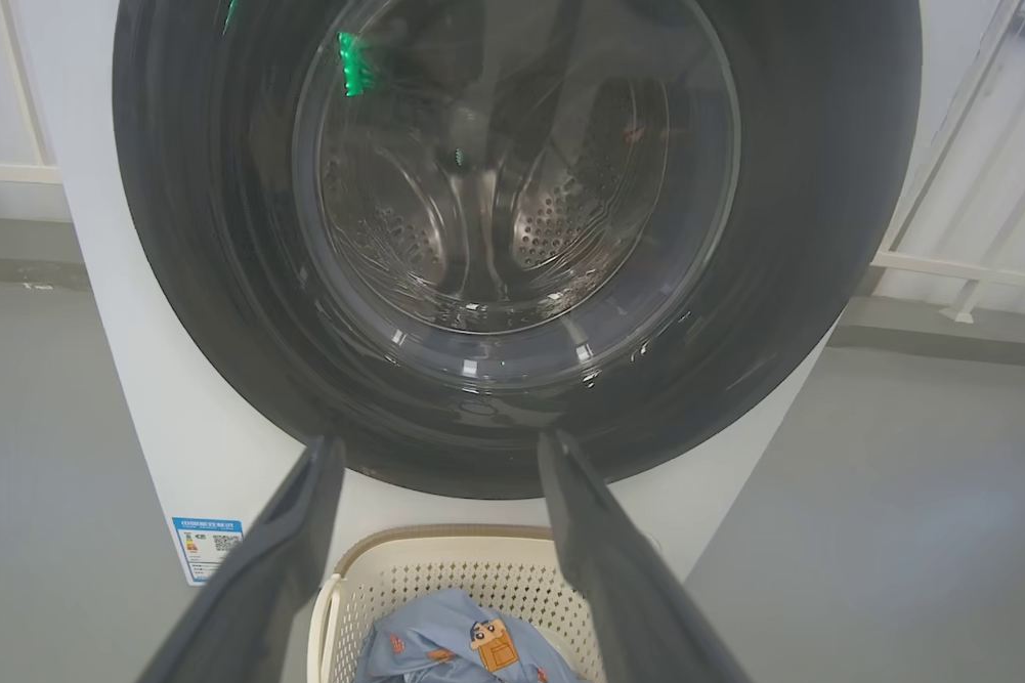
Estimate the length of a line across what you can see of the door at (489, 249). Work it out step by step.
Physical size ≈ 46.3 cm
Edge pixels: (144, 249), (874, 249)
Apparent size = 874 - 144 = 730 px
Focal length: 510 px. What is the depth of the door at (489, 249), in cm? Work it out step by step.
Distance from the camera = focal length * physical size / apparent size = 510 * 46.3 / 730 = 32.3 cm
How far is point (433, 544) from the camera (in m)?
0.50
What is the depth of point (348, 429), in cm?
38.8
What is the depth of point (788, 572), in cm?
65.1
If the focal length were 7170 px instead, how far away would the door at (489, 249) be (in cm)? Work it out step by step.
Distance from the camera = focal length * physical size / apparent size = 7170 * 46.3 / 730 = 454.8 cm
